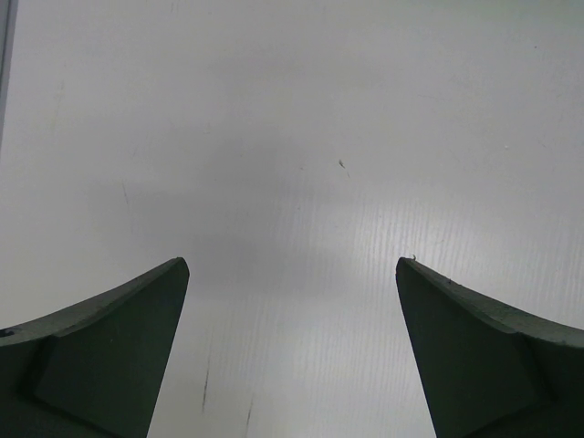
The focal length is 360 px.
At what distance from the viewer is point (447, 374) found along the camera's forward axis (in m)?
0.102

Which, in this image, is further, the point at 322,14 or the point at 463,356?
the point at 322,14

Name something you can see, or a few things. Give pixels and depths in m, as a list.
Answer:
- bare table (292,109): 0.296 m

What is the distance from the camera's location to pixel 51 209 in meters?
0.308

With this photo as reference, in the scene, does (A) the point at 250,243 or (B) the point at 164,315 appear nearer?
(B) the point at 164,315

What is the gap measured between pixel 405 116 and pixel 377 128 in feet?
0.082

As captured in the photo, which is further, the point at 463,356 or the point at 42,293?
the point at 42,293

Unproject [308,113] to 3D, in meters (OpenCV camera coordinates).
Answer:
(0.012, -0.092, 0.296)

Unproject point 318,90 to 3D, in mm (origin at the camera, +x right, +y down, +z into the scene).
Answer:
(20, -111, 295)

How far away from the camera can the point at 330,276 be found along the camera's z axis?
0.982 feet

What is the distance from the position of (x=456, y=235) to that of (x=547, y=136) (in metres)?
0.109

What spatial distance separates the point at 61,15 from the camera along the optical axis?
302mm

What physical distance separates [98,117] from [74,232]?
10.1 centimetres

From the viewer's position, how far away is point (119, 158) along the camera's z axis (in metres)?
0.304

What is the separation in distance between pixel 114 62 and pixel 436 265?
0.321 meters

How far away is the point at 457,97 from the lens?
0.291 metres

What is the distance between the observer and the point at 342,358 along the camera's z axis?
301mm

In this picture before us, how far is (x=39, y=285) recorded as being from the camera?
310mm
